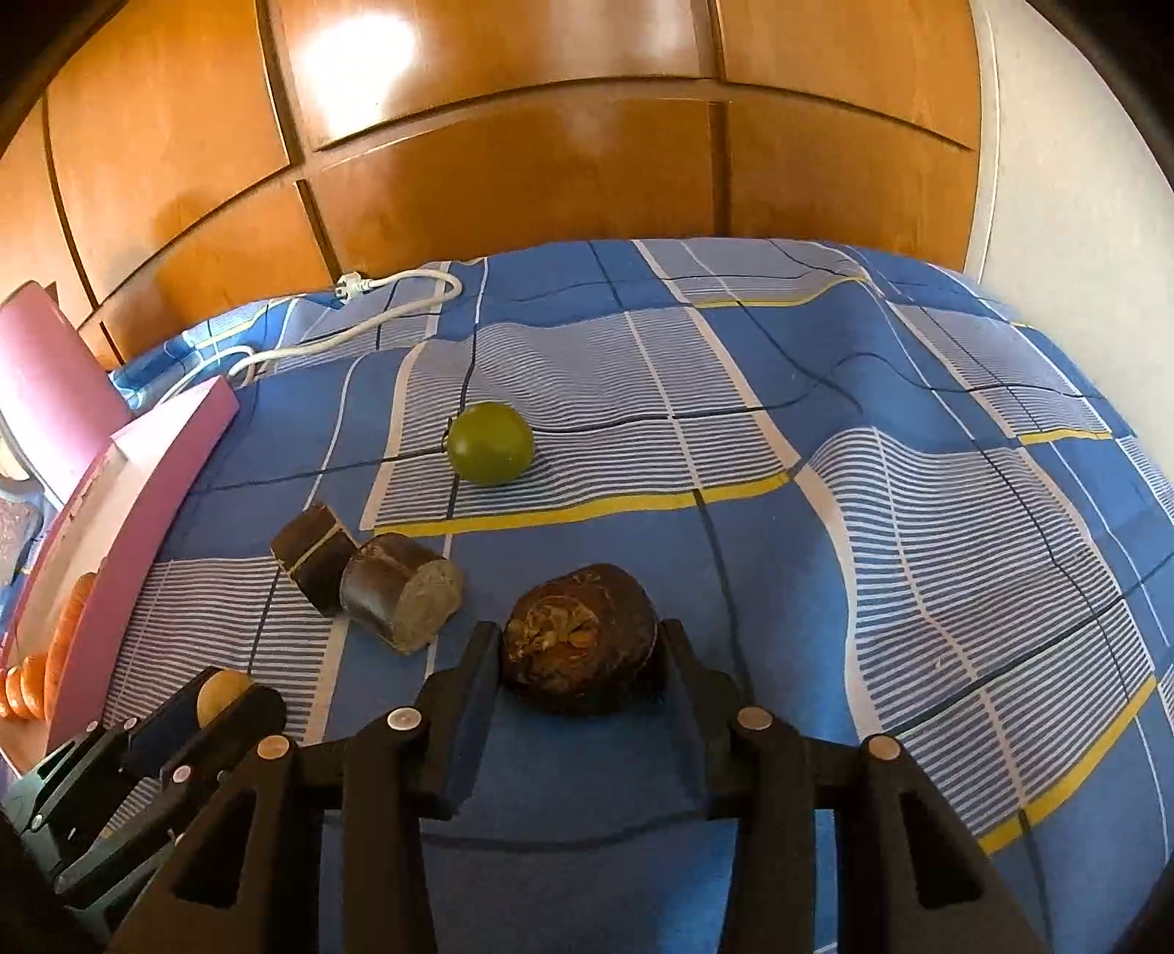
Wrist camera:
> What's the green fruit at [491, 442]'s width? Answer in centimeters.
roughly 3 cm
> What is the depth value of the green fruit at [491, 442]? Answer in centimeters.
Roughly 16 cm from the viewpoint.
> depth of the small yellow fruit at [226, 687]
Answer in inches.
Its depth is about 4 in.
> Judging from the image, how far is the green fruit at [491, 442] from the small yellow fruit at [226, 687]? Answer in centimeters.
They're about 13 cm apart.
